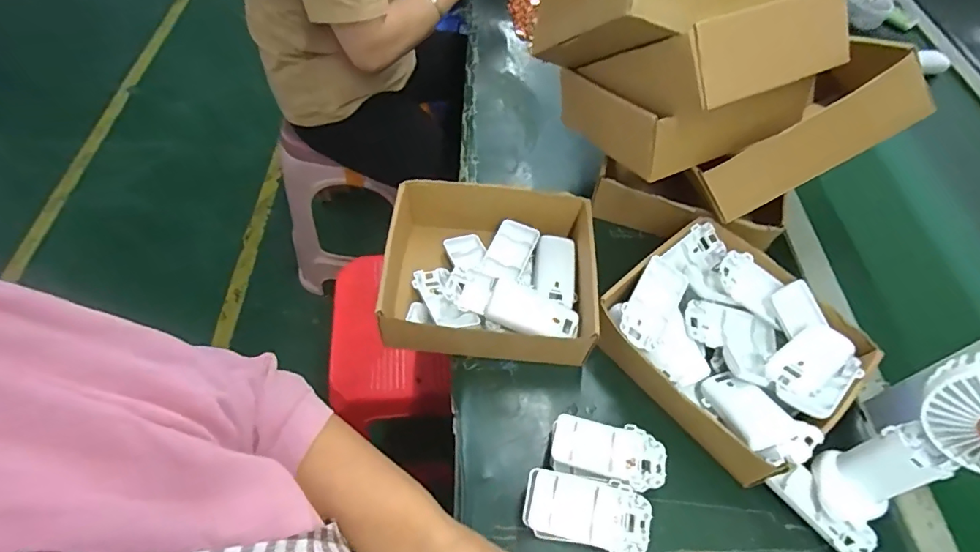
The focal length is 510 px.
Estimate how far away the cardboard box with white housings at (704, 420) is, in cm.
50.3
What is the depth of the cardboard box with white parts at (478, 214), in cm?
54.8
